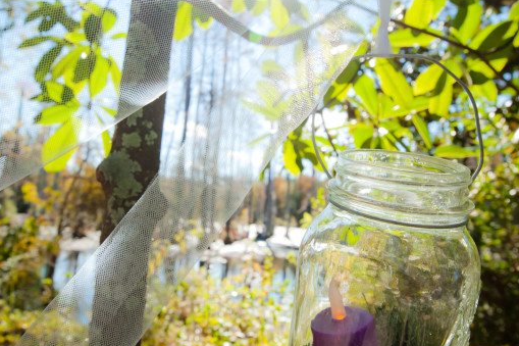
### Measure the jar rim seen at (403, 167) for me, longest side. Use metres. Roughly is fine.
0.07 m

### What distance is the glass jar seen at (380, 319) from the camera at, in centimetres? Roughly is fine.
27 cm

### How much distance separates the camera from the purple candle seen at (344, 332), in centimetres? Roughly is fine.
26 cm

